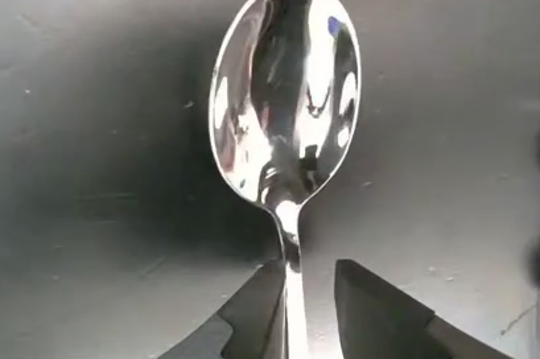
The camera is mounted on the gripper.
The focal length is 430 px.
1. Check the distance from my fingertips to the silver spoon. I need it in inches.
Looks like 1.9 in.
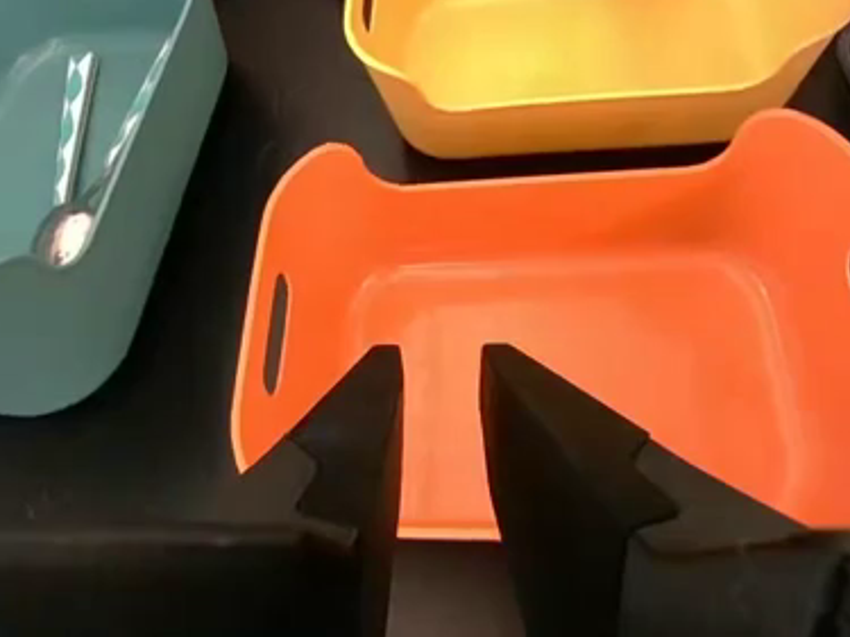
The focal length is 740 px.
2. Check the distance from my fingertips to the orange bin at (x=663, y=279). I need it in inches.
Looks like 8.9 in.
